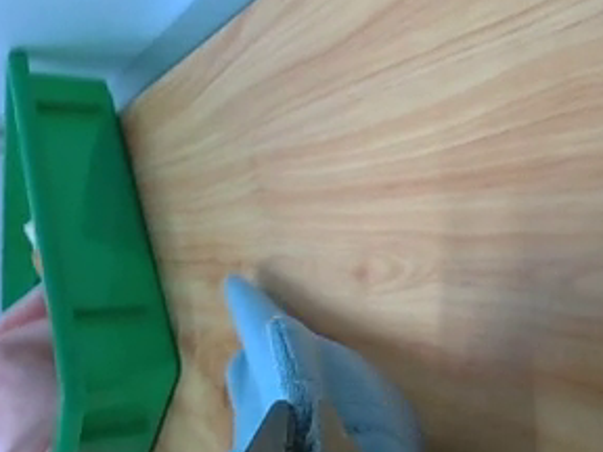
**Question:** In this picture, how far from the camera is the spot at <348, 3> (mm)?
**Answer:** 237mm

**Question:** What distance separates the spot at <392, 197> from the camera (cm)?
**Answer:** 21.7cm

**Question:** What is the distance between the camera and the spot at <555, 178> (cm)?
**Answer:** 16.0cm

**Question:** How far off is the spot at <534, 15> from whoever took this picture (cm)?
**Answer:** 16.5cm

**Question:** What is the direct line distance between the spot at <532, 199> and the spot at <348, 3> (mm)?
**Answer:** 98mm

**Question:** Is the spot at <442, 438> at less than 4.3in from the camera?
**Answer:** no

